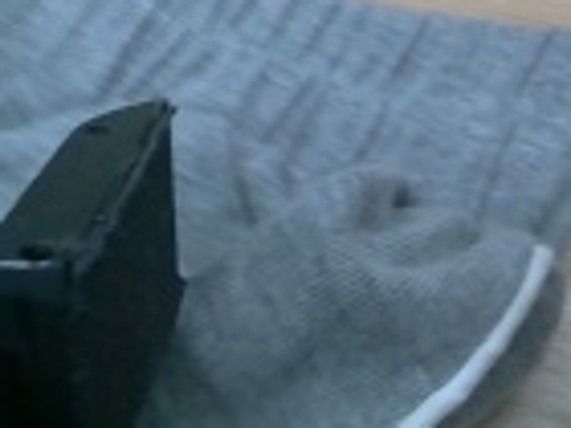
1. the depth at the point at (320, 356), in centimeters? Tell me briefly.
It's 12.2 cm away.
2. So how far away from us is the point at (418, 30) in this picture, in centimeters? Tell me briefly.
About 16.7 cm.
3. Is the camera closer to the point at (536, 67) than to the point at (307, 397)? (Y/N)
N
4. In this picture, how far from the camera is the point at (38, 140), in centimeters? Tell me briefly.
Close to 16.2 cm.
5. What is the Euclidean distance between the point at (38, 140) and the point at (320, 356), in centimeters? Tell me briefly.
approx 7.1 cm
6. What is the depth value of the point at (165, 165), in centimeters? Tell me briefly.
I'd estimate 10.0 cm.
